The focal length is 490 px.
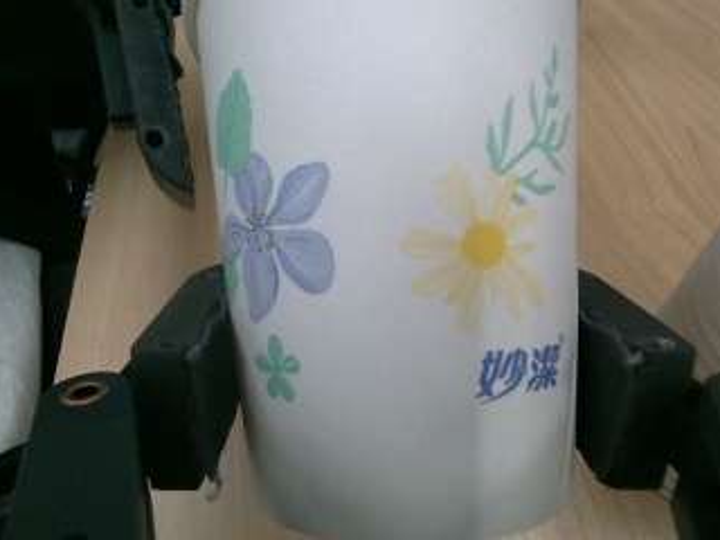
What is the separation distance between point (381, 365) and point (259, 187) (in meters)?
0.030

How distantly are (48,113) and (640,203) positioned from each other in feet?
1.262

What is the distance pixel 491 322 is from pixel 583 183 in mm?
225

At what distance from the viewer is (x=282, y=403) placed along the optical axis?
0.074 metres

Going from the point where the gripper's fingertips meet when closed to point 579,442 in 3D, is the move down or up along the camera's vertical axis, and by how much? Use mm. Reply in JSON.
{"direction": "down", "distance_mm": 23}

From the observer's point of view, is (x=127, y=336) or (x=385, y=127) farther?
(x=127, y=336)

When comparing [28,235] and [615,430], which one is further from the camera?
[28,235]

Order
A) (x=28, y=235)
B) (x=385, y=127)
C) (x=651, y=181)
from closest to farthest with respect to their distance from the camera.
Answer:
1. (x=385, y=127)
2. (x=651, y=181)
3. (x=28, y=235)

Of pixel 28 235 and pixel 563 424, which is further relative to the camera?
pixel 28 235

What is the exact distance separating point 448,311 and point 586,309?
0.030 metres

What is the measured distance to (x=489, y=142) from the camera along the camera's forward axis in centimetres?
6.4

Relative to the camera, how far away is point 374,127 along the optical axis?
2.45 inches

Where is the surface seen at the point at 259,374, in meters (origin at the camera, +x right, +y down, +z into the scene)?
(-0.016, 0.016, 0.076)

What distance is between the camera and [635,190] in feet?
0.835

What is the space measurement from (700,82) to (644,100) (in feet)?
0.127

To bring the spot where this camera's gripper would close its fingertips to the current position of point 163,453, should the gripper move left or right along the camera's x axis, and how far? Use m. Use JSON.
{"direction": "left", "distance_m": 0.034}

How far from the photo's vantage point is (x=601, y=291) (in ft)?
0.283

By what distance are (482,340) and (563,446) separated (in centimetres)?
2.5

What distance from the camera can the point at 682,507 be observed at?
0.067 m

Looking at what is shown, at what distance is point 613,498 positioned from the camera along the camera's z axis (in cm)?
17.3

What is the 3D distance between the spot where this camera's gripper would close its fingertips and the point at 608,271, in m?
0.159

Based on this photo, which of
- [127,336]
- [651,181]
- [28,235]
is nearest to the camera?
[127,336]

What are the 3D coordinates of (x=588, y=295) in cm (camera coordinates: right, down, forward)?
(3.9, 0.4, 8.4)

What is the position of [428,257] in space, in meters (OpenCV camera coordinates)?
(0.009, -0.002, 0.065)

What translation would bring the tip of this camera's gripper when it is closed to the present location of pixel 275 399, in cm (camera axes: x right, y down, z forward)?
(-1.9, 1.3, -3.8)

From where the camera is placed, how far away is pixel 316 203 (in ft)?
0.215

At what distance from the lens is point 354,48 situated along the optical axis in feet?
0.200
